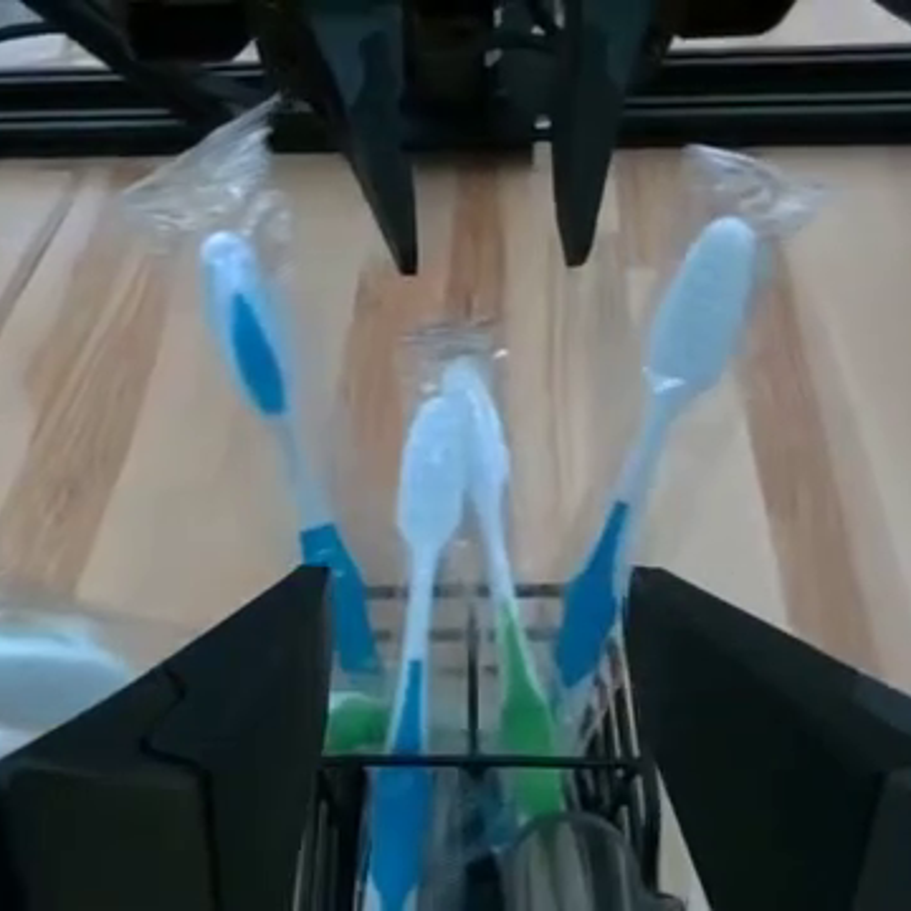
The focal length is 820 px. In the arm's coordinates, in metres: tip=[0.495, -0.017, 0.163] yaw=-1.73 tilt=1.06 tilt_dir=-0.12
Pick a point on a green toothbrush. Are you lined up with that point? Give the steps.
Green toothbrush: pixel (530, 732)
Going straight down, the gripper lands at: (480, 791)
Offset right in the picture ≈ 0.011 m
Offset up in the picture ≈ 0.010 m
Picture right, in the arm's axes = (cos(yaw), sin(yaw)) = (cos(-1.73), sin(-1.73)) = (-0.159, -0.987)
Picture up, in the arm's axes = (-sin(yaw), cos(yaw)) = (0.987, -0.159)
Move = offset right * picture right + offset up * picture up = 0.011 * (-0.159, -0.987) + 0.010 * (0.987, -0.159) = (0.008, -0.012) m
Goal = tip + move = (0.495, -0.017) + (0.008, -0.012) = (0.503, -0.029) m
Distance to move = sqrt(0.008^2 + (-0.012)^2) = 0.014 m
Lined up (within 0.02 m)? 0.014 < 0.02, so yes
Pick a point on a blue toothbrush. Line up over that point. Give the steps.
Blue toothbrush: pixel (697, 327)
Going straight down, the gripper lands at: (480, 791)
Offset right in the picture ≈ 0.038 m
Offset up in the picture ≈ 0.047 m
Picture right, in the arm's axes = (cos(yaw), sin(yaw)) = (cos(-1.73), sin(-1.73)) = (-0.159, -0.987)
Picture up, in the arm's axes = (-sin(yaw), cos(yaw)) = (0.987, -0.159)
Move = offset right * picture right + offset up * picture up = 0.038 * (-0.159, -0.987) + 0.047 * (0.987, -0.159) = (0.040, -0.045) m
Goal = tip + move = (0.495, -0.017) + (0.040, -0.045) = (0.535, -0.062) m
Distance to move = sqrt(0.040^2 + (-0.045)^2) = 0.060 m
Lined up before moving (within 0.02 m)? 0.060 >= 0.02, so no
